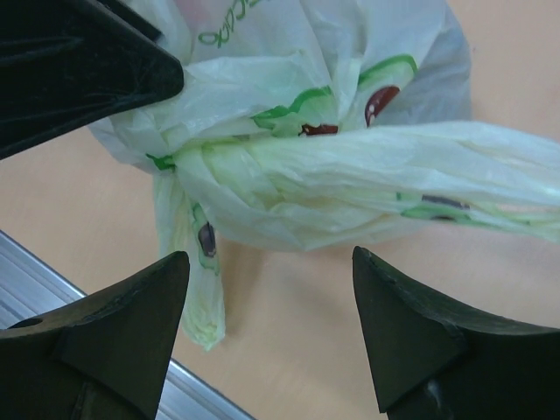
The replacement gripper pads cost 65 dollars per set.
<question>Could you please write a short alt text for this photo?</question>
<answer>A crumpled, translucent white plastic bag with green and dark red printing lies on a pale tan surface, with black gripper parts in the foreground.</answer>
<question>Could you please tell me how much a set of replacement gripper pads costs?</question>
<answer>A set of replacement gripper pads costs 65 dollars.</answer>
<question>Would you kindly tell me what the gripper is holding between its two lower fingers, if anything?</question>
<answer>Nothing; the lower fingers are open.</answer>
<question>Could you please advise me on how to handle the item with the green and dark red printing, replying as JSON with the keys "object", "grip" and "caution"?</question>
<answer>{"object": "thin plastic bag", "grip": "pinch a gathered part gently but firmly", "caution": "lift slowly, as the thin plastic may tear or slip"}</answer>
<question>Given the gripper's current pointing direction, how far ahead of the fingertips is the knot at pixel x=185, y=162? Tell me briefly.</question>
<answer>3.0cm from the fingertips.</answer>
<question>Estimate how far the knot at pixel x=185, y=162 sits to the left or right of the gripper tips. Tell me briefly.</question>
<answer>3.6cm left or so.</answer>
